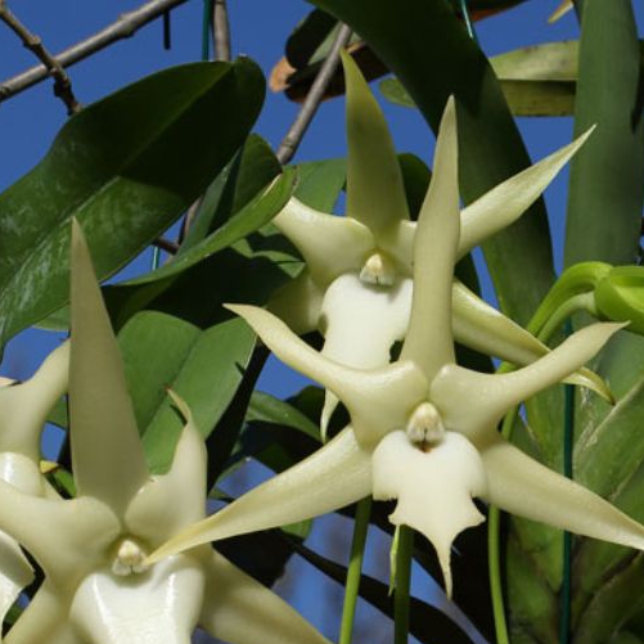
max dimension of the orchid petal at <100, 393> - 7 cm
